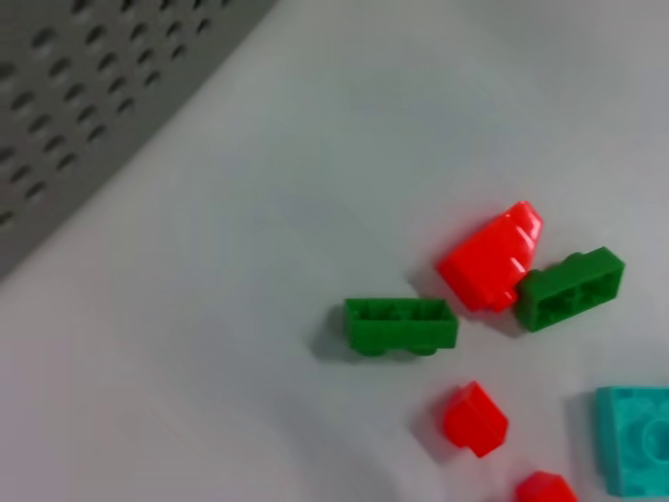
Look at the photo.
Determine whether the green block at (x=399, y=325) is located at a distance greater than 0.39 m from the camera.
no
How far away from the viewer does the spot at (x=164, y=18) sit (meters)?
Looks like 0.151 m.
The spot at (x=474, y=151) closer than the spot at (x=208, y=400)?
no
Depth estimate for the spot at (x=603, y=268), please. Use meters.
Roughly 0.192 m.
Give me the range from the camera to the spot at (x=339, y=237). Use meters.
About 0.200 m from the camera.
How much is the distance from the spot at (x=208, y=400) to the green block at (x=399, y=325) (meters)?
Close to 0.059 m.
